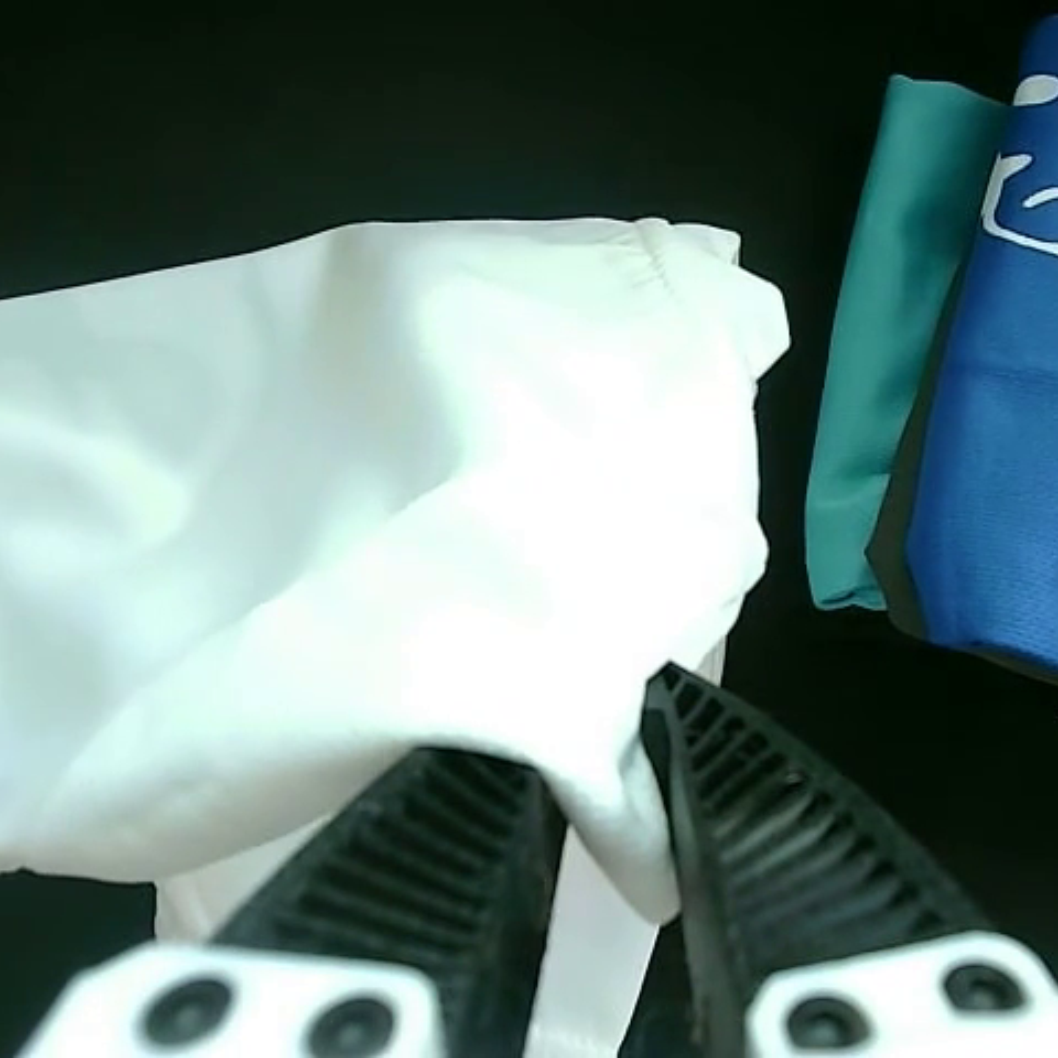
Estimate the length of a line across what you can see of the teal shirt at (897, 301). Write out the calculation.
True size ≈ 14.4 cm
Endpoints: (822, 609), (951, 84)
Apparent size = √((951 − 822)² + (609 − 84)²) = 541 px
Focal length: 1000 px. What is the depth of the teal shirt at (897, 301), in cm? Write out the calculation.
Distance from the camera = focal length × true size / apparent size = 1000 × 14.4 / 541 = 26.6 cm
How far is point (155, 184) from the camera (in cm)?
25.5
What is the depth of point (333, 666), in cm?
12.2
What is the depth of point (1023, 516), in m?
0.197
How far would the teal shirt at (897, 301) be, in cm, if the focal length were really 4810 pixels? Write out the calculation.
Distance from the camera = focal length × true size / apparent size = 4810 × 14.4 / 541 = 128.0 cm
